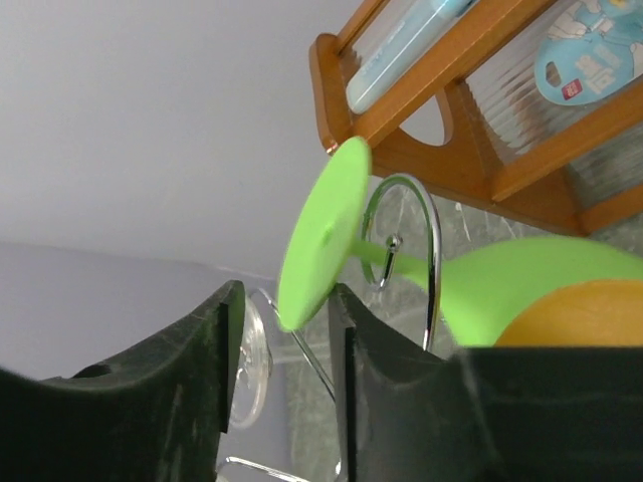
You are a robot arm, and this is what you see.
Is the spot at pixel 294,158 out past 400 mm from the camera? Yes.
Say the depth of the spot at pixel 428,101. 532 mm.
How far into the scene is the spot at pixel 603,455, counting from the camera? 30 mm.
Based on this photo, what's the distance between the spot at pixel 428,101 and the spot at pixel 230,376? 482 mm.
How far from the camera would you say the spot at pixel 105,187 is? 633 mm.
